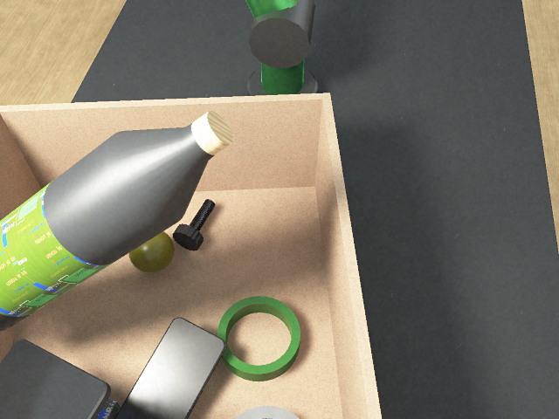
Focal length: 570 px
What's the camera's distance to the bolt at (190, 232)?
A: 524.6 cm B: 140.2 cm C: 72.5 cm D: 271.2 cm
C: 72.5 cm

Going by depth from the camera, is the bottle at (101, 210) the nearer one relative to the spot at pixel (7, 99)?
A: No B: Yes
B: Yes

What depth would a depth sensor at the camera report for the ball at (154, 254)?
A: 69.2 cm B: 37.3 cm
A: 69.2 cm

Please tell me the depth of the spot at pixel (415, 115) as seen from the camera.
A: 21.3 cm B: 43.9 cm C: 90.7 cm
C: 90.7 cm

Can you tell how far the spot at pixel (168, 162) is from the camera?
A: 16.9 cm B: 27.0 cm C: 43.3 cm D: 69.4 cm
C: 43.3 cm

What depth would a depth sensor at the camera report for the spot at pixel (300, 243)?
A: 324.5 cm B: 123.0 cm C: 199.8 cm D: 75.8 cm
D: 75.8 cm

